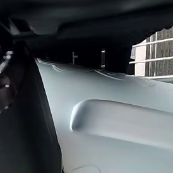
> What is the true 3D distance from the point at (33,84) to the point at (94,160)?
51 mm
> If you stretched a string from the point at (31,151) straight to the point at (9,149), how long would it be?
8 mm
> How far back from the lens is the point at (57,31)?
62 mm
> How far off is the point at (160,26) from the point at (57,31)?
33 mm
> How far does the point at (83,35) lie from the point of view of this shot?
68 mm
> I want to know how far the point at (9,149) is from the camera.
61 mm
